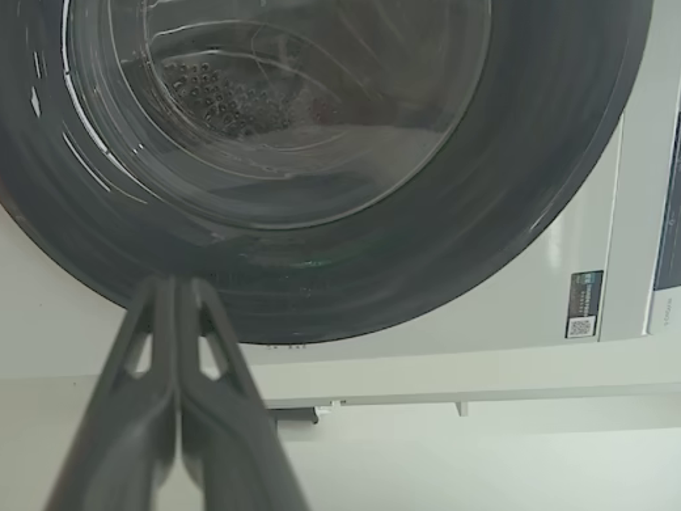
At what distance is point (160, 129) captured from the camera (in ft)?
1.490

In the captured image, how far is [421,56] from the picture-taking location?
0.437 meters

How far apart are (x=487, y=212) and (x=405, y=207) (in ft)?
0.169

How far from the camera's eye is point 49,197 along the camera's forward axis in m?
0.415

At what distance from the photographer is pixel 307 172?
0.472 m

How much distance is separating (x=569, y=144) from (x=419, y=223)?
0.330 ft

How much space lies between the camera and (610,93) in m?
0.423

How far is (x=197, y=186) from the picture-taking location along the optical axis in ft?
1.536

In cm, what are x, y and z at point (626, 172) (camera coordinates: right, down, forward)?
(20.0, -6.1, 52.4)

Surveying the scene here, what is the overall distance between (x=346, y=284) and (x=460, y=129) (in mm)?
131

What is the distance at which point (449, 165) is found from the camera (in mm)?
455

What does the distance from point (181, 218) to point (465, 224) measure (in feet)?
0.641

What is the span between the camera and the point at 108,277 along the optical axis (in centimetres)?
45.1

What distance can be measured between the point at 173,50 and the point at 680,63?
0.343 metres

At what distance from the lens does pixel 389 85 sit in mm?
447

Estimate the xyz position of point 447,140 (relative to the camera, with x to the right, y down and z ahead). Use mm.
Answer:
(68, -76, 454)

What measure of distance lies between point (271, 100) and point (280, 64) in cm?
2.5

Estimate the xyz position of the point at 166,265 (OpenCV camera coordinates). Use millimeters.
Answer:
(-125, 8, 460)
